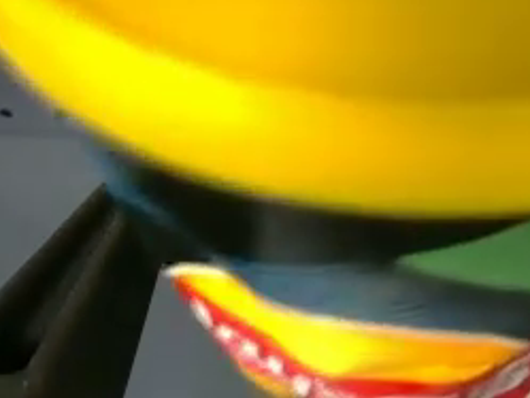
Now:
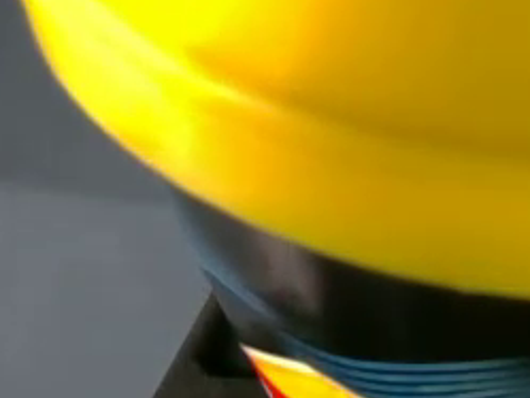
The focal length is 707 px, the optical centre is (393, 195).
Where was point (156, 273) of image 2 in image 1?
out of view
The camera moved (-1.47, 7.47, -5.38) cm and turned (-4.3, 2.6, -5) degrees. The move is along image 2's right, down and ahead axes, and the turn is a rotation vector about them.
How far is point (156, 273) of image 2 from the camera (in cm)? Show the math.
In image 1: out of view, so can't triangulate
Depth ≈ 26.1 cm
